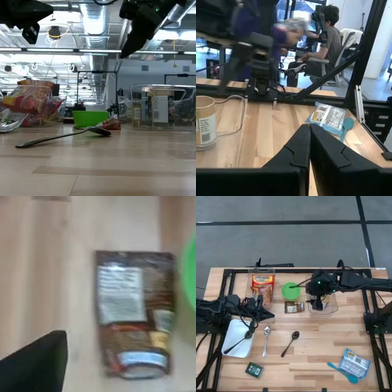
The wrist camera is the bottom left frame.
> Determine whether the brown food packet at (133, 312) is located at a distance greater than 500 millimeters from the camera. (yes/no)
No.
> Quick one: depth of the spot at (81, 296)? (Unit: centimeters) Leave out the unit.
31.8
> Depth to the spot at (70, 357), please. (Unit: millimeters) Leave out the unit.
301
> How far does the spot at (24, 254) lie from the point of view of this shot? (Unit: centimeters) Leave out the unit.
32.9
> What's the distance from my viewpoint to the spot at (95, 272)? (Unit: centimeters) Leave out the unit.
32.6
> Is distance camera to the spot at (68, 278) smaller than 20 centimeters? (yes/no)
No.
